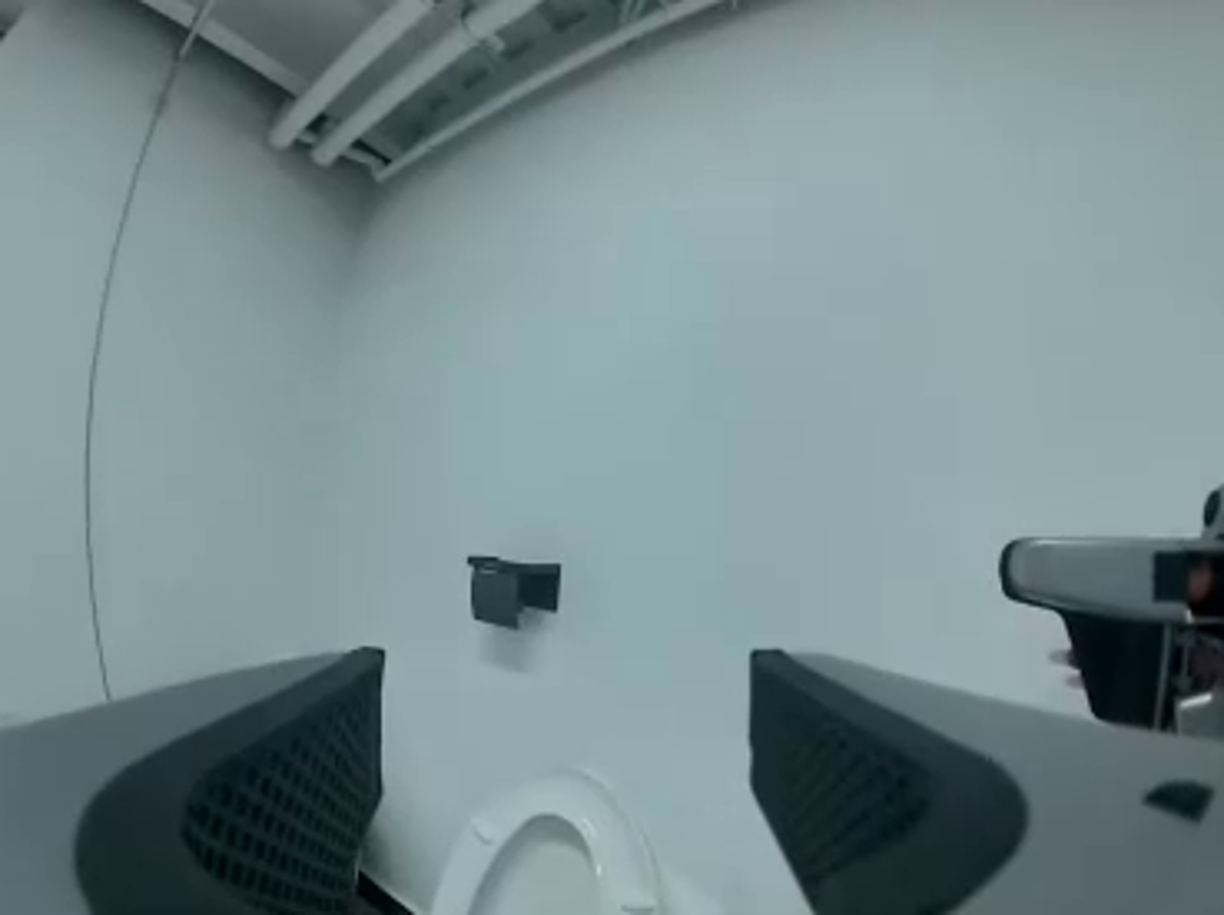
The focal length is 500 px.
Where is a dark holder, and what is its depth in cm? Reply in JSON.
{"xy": [502, 588], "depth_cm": 94.8}
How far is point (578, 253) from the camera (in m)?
1.217
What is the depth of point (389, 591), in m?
1.309
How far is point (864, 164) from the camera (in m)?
0.840
